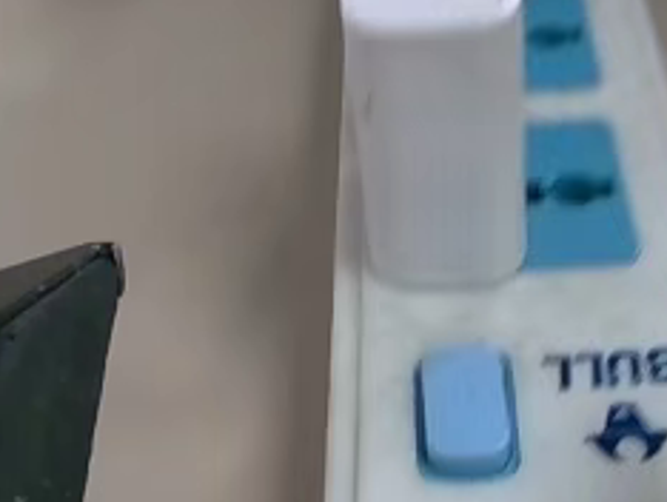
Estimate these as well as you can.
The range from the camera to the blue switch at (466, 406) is fourteen centimetres.
